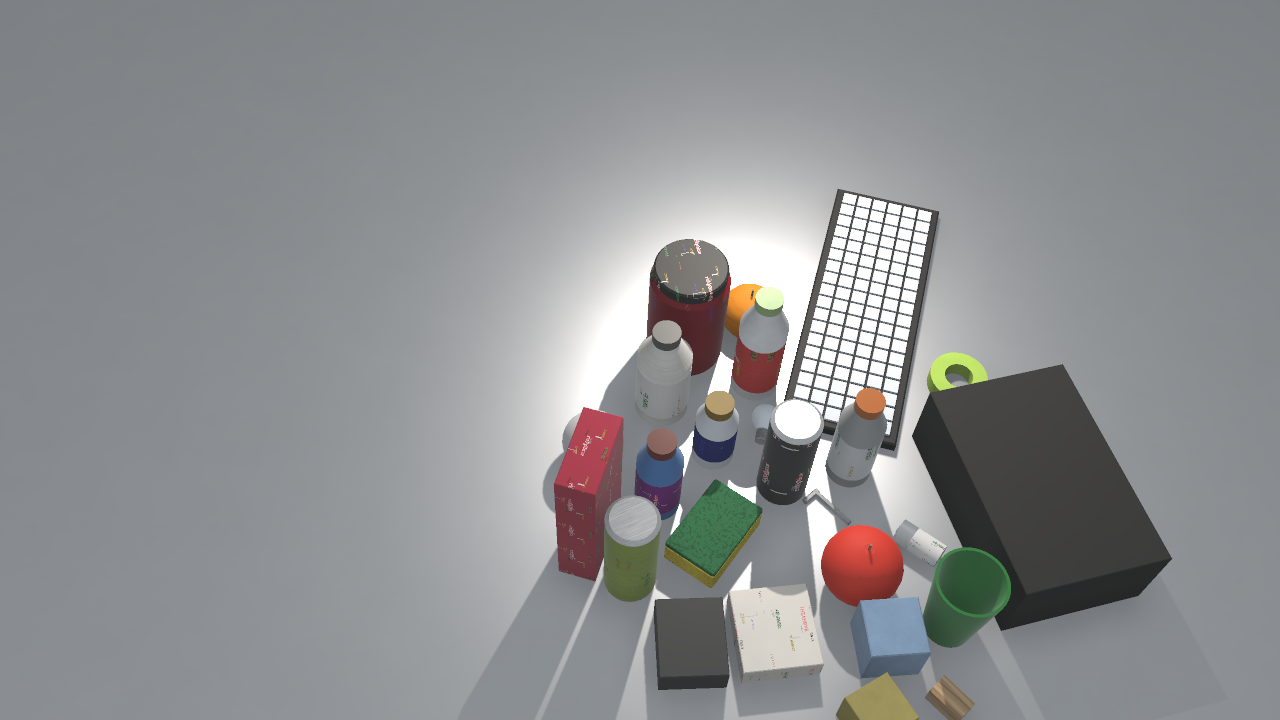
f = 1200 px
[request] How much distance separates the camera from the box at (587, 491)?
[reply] 3.5 feet
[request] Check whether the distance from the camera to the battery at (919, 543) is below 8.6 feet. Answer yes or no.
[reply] yes
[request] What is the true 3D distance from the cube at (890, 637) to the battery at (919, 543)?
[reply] 0.4 feet
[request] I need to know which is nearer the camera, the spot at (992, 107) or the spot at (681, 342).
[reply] the spot at (681, 342)
